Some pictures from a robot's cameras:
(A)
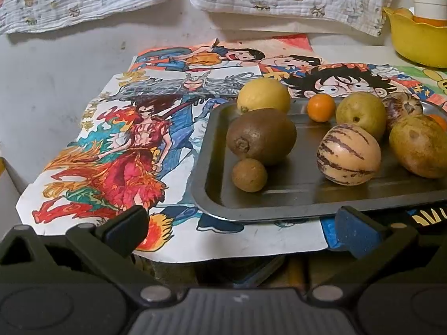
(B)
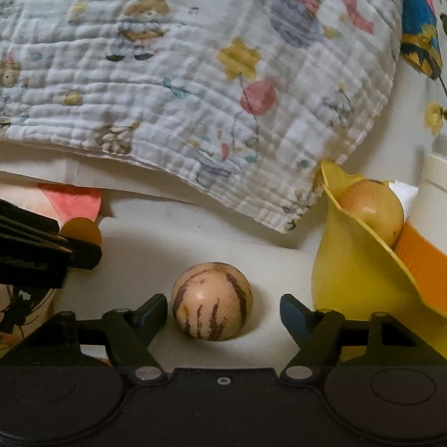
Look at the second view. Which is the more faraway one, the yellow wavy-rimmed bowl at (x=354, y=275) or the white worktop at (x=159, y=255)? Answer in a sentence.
Between the white worktop at (x=159, y=255) and the yellow wavy-rimmed bowl at (x=354, y=275), the one that lies farther from the camera is the white worktop.
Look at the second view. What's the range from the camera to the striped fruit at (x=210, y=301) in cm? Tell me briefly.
The depth of the striped fruit at (x=210, y=301) is 13.6 centimeters.
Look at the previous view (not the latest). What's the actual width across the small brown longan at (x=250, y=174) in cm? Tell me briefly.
The small brown longan at (x=250, y=174) is roughly 2.8 centimeters across.
